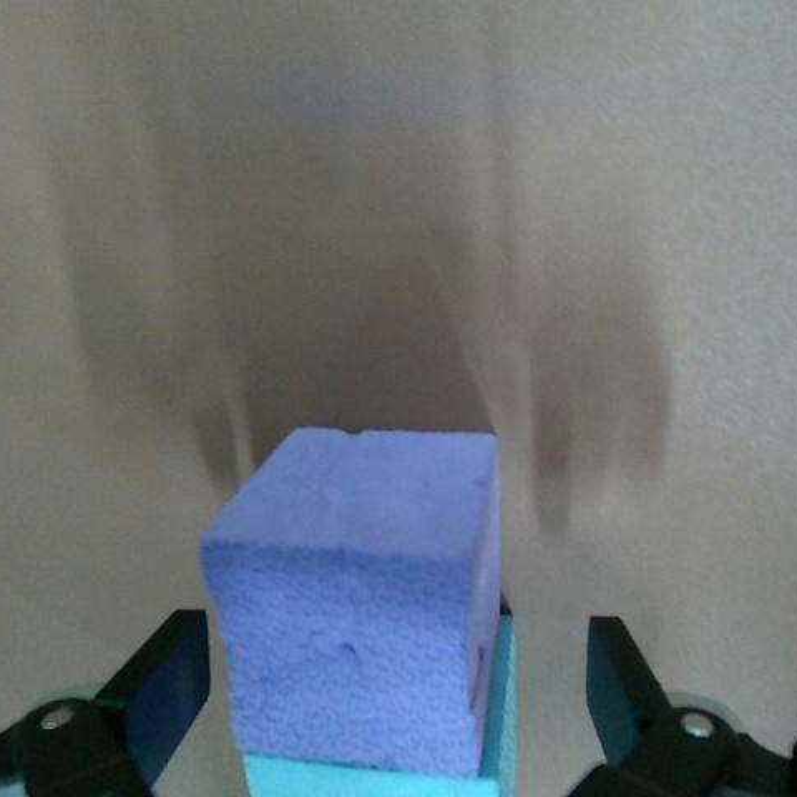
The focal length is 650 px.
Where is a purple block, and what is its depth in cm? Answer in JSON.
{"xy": [361, 581], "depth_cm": 12.4}
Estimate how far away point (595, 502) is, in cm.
17.5
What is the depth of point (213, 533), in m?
0.129
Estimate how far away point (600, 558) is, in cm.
18.0
